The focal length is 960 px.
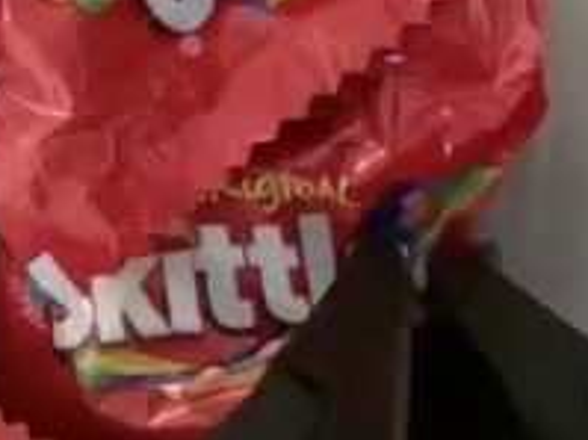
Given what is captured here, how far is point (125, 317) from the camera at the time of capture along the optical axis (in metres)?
0.112

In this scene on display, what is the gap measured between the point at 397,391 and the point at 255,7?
4.5cm

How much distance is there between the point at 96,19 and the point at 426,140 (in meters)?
0.037

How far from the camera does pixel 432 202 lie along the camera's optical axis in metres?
0.100

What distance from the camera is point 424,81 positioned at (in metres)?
0.098

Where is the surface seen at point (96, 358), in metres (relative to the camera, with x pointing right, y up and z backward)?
(-0.023, -0.016, -0.114)

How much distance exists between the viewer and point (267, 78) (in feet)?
0.321

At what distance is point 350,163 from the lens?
10.0 cm

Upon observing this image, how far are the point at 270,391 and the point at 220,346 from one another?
0.132 ft

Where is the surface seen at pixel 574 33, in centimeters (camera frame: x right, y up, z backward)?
(3.1, 2.1, -10.4)

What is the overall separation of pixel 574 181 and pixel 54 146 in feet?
0.191

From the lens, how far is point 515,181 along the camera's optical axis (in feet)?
0.363

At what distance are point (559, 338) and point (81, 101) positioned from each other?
0.055 meters

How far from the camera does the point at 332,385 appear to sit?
7.1 cm

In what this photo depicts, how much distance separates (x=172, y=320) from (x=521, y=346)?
0.149 feet

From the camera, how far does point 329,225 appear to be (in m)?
0.103

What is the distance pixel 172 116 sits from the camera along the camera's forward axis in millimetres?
101

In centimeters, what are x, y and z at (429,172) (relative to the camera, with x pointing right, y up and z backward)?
(1.4, 0.5, -9.9)
